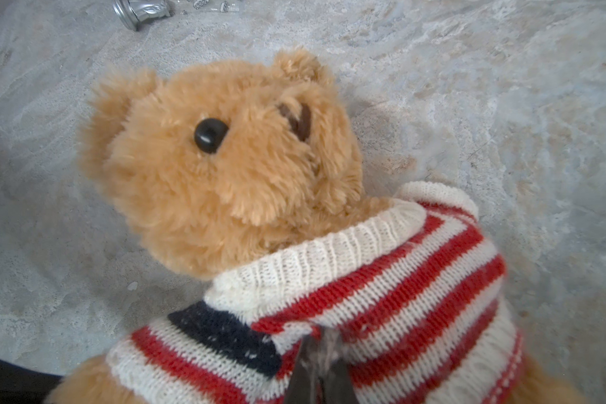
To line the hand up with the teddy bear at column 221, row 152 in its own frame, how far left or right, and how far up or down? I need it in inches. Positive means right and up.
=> (-1.6, 2.3)
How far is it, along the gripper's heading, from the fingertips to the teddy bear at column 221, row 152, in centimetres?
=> 4.4
